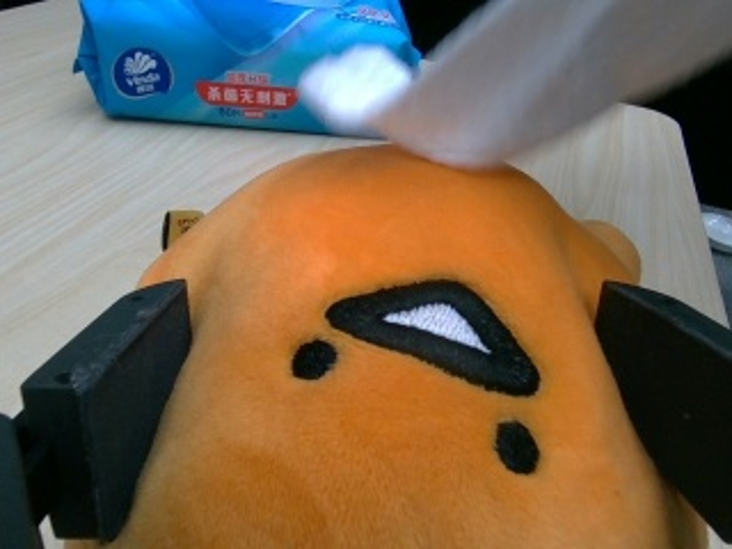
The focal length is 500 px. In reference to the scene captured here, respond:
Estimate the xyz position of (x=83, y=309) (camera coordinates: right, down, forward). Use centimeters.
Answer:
(-11.1, 1.4, 18.9)

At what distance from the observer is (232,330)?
7.8cm

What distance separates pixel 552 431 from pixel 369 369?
1.07 inches

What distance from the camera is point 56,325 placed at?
0.182 m

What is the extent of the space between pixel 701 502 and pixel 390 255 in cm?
5.7

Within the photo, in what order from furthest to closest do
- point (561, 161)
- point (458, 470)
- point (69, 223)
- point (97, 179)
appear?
point (561, 161) > point (97, 179) > point (69, 223) > point (458, 470)

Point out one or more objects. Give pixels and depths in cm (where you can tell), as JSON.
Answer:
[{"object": "white wipe", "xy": [550, 69]}, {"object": "orange plush toy", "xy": [401, 378], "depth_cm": 7.2}, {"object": "blue wipes pack", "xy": [229, 58], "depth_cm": 28.3}]

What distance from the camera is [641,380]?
84mm

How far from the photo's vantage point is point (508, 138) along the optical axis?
0.314ft

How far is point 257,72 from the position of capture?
287 millimetres

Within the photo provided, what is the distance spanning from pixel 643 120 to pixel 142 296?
416mm

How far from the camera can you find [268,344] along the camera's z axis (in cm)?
7.5

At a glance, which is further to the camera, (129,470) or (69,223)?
(69,223)

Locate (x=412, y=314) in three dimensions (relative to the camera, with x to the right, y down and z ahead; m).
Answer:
(0.007, 0.006, 0.078)

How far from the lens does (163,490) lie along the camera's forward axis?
0.216 ft

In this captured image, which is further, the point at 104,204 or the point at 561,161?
the point at 561,161

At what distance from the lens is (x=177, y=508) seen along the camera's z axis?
0.208ft
